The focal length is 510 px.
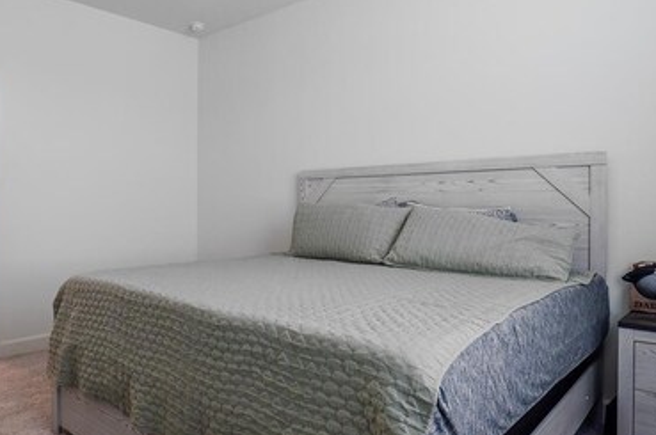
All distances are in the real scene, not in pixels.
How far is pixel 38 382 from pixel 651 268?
3141 mm

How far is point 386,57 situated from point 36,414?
9.53ft

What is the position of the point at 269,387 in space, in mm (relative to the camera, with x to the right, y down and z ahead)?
(-160, 443, 1333)

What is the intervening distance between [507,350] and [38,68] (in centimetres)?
346

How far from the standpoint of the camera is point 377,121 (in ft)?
11.4

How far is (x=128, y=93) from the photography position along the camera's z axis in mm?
3977

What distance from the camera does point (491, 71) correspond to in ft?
10.1

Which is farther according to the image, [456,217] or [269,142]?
[269,142]

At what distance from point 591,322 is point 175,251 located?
3146 mm

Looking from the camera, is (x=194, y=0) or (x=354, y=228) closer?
(x=354, y=228)

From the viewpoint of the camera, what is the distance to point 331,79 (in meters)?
3.69

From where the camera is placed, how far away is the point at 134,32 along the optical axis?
3.99 meters

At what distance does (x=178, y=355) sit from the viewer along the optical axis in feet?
5.17

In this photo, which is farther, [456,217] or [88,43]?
[88,43]

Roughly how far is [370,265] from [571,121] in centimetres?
123

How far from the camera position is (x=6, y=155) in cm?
317

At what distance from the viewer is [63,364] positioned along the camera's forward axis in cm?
201

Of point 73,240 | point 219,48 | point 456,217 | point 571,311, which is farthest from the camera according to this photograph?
point 219,48

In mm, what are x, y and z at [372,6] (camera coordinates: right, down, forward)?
(263, -1391, 3473)

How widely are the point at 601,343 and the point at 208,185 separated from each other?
3.05m

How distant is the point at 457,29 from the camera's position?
10.4ft

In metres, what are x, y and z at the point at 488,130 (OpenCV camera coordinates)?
(0.86, -0.49, 3.09)

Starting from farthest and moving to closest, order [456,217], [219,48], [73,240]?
[219,48], [73,240], [456,217]
